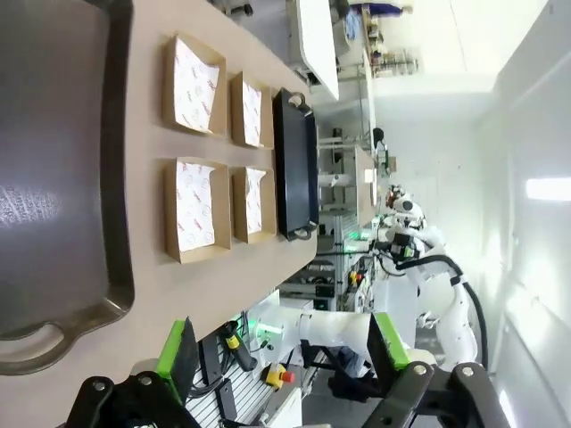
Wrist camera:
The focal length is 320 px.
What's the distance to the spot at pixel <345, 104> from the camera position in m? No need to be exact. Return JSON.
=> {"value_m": 4.1}
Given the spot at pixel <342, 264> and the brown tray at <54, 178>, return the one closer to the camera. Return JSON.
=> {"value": "brown tray at <54, 178>"}
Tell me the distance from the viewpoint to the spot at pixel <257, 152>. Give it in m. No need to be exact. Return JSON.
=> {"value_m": 0.7}
